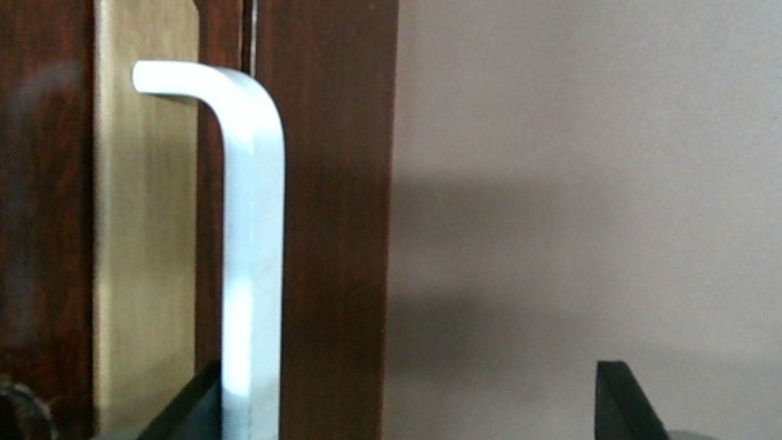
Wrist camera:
* **sideways offset of the brass-coloured plate located at (147,13) from fingertips:** 2.4 inches left
* **fingertip-to-handle located at (242,105) lateral offset:** 1.4 inches left
